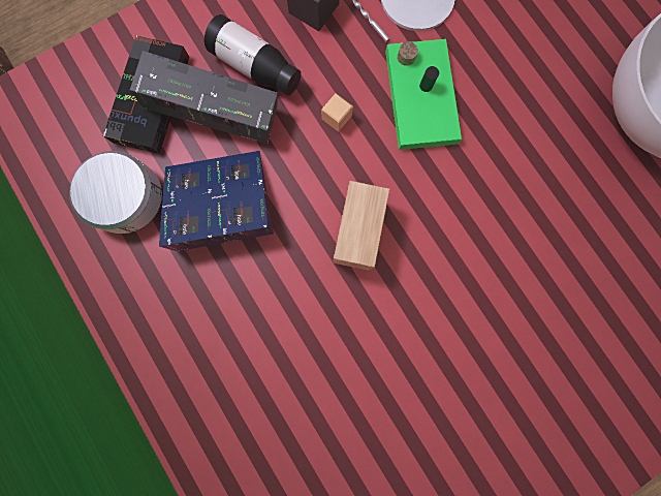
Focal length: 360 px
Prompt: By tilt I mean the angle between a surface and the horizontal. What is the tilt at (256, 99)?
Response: ~9 degrees.

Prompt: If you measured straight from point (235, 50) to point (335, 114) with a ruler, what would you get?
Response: ~12.7 centimetres.

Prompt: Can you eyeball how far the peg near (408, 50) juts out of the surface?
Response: ~1.2 centimetres.

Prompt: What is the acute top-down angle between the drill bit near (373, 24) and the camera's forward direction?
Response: ~42 degrees.

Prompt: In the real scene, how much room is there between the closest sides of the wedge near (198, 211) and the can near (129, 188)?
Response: ~0.5 centimetres.

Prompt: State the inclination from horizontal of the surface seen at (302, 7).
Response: ~90 degrees.

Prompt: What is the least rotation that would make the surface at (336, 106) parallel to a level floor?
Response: ~0 degrees.

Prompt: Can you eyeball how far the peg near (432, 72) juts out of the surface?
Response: ~2.5 centimetres.

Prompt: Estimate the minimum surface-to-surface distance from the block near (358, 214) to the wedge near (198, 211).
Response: ~7.2 centimetres.

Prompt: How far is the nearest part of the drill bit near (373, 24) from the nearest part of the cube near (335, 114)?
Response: ~9.9 centimetres.

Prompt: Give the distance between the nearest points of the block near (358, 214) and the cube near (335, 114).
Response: ~7.4 centimetres.

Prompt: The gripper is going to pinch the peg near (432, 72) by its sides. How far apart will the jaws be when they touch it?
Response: ~1.5 centimetres.

